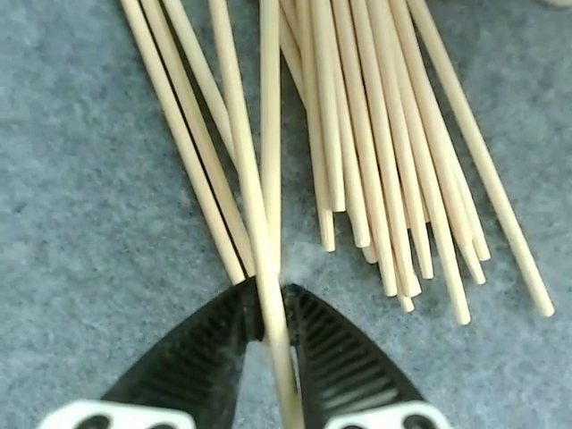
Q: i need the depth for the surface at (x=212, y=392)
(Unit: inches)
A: 3.3 in.
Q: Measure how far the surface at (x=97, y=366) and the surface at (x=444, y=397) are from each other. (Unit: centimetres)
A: Close to 13.8 cm.
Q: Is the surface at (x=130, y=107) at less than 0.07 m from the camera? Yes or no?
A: no
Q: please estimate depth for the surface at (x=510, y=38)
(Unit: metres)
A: It's about 0.154 m away.
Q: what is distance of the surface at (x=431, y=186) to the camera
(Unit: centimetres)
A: 15.2 cm from the camera.
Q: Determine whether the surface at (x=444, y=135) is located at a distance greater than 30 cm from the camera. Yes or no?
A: no
